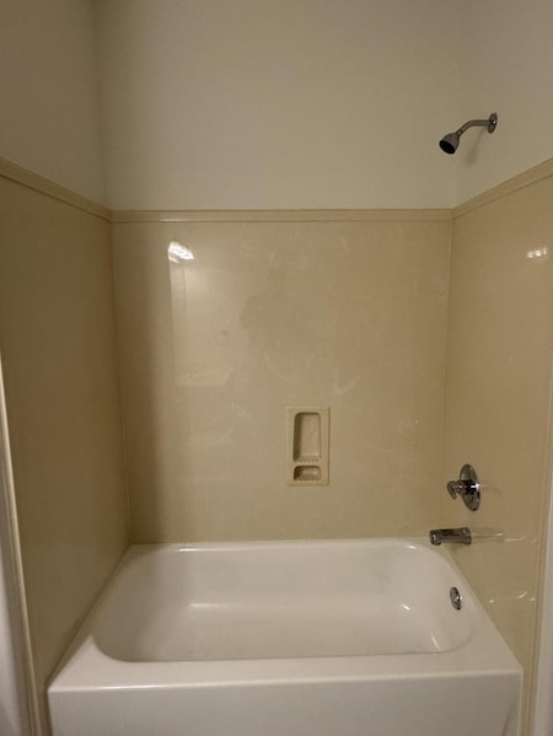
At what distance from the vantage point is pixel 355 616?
191cm

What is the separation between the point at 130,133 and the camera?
1702mm

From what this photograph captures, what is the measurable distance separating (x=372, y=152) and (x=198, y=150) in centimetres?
66

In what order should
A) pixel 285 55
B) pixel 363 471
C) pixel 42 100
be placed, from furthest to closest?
1. pixel 363 471
2. pixel 285 55
3. pixel 42 100

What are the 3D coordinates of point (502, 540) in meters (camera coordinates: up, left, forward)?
(-0.52, -0.68, 1.38)

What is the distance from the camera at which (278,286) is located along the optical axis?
70.6 inches

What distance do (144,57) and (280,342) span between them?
1159 mm

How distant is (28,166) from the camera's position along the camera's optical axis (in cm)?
122

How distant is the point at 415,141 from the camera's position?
67.0 inches

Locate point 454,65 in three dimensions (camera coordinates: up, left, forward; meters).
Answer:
(1.14, -0.67, 1.65)

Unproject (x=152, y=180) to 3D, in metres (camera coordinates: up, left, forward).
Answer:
(0.72, 0.46, 1.73)

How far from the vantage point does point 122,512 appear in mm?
1918

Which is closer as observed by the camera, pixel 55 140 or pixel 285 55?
pixel 55 140

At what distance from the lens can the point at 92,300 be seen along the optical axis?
5.31ft

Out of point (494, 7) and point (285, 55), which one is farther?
point (285, 55)

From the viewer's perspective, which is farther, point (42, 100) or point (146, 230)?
point (146, 230)

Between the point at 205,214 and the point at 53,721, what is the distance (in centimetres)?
164

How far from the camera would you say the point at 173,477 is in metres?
1.94

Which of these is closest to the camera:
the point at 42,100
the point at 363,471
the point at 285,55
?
the point at 42,100

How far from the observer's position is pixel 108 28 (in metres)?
1.64

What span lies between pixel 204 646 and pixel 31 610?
80 centimetres

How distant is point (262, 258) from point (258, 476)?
0.89m

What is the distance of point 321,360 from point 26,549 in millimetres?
1145
